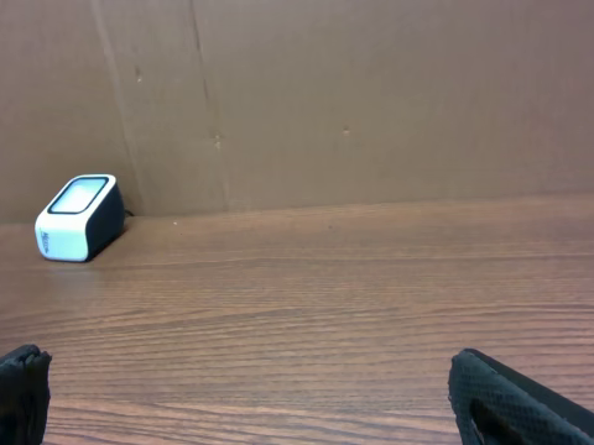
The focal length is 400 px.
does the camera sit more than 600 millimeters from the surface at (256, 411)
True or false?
False.
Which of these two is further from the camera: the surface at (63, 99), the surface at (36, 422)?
The surface at (63, 99).
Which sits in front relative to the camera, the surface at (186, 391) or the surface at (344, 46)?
The surface at (186, 391).
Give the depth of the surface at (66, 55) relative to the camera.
565 millimeters.
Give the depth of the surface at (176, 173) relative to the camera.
633 millimeters.
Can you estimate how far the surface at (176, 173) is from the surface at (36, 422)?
579 millimeters.
